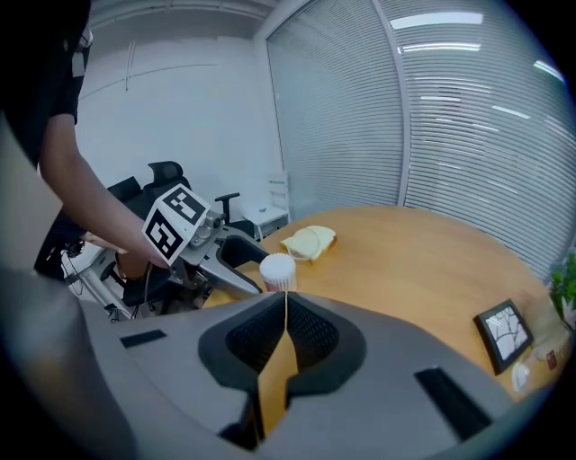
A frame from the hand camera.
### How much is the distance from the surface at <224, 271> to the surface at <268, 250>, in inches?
7.6 in or so.

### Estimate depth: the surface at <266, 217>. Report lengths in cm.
That's 140.3 cm.

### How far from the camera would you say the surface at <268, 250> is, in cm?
I'd say 36.1 cm.

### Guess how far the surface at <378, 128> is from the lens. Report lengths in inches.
Depth: 22.6 in.

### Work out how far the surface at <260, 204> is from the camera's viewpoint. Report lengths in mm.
Roughly 1605 mm from the viewpoint.

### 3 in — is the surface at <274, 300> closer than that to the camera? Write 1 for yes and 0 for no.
0

